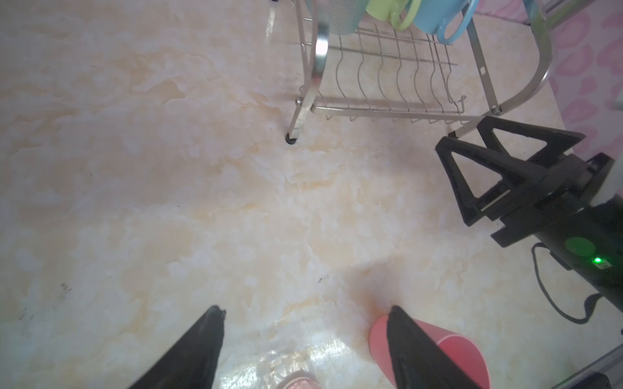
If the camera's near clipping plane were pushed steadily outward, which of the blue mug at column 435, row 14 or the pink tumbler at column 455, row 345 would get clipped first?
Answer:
the pink tumbler
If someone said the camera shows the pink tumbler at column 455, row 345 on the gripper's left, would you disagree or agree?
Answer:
disagree
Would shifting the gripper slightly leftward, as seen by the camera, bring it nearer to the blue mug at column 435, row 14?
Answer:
no
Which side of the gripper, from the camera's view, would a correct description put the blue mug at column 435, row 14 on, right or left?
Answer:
right
